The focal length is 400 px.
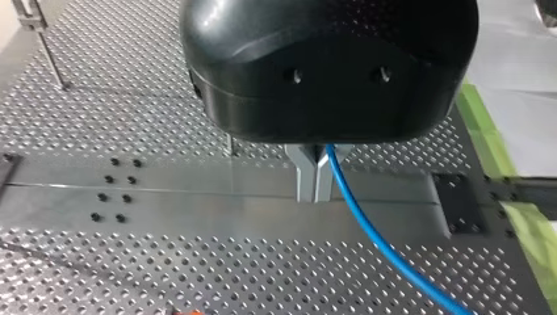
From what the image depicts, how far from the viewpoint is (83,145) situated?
575 millimetres

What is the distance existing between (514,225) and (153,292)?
46.6 centimetres

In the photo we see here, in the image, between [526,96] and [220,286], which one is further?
[526,96]

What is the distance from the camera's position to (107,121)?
23.92 inches

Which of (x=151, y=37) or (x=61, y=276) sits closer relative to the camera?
(x=61, y=276)

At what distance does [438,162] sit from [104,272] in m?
0.473

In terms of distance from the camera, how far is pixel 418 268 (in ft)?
1.587

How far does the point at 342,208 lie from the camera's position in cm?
53.1

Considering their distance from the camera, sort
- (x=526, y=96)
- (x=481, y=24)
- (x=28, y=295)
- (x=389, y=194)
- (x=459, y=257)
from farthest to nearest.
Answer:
(x=481, y=24) → (x=526, y=96) → (x=389, y=194) → (x=459, y=257) → (x=28, y=295)

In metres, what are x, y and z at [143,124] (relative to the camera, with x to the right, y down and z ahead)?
(-0.212, -0.070, 0.610)

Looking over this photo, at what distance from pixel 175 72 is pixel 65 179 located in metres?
0.262

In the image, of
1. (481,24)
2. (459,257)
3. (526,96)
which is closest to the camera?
(459,257)

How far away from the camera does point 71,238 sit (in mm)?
479

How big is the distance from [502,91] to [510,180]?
0.220m

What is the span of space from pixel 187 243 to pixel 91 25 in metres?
0.521

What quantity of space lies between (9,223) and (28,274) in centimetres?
8.1

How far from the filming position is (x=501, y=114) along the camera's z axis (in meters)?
0.685

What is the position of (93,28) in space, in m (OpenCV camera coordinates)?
(-0.358, -0.269, 0.759)

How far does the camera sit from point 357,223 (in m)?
0.516

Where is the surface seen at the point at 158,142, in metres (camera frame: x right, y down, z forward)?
(-0.184, -0.041, 0.589)

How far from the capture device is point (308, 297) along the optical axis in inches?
17.74

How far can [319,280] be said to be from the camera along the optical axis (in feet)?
1.520

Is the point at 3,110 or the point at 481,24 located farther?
the point at 481,24
